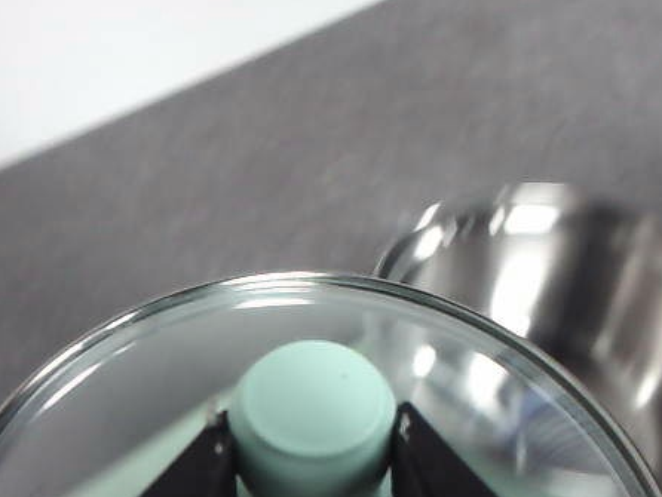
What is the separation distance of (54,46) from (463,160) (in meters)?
0.351

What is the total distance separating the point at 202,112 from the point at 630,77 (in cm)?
39.9

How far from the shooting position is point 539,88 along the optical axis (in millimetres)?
637

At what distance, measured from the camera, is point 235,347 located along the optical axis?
183 mm

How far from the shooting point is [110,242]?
0.512 m

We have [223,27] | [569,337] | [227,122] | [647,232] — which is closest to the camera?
[647,232]

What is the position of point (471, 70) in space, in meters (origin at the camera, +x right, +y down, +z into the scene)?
(0.135, -0.172, 0.660)

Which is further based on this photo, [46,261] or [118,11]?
[118,11]

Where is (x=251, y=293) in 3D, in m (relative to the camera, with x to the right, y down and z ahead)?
(-0.023, 0.013, 0.191)

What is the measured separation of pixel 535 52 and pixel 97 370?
0.614 m

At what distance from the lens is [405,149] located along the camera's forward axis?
1.900ft

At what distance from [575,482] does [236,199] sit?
41.2 centimetres

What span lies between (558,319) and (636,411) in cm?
5.6

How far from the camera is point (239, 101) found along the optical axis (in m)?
0.639

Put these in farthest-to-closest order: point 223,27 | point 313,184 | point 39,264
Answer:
point 223,27 > point 313,184 > point 39,264

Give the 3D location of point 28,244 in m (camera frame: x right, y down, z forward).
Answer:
(-0.232, -0.003, 0.515)

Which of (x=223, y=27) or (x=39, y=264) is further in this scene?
(x=223, y=27)

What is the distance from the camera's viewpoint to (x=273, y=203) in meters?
0.534

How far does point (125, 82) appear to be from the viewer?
2.033ft

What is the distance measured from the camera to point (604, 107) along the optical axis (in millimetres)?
613

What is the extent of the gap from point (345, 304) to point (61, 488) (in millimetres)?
86

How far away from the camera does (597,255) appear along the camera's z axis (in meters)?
0.336

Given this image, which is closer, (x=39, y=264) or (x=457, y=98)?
(x=39, y=264)
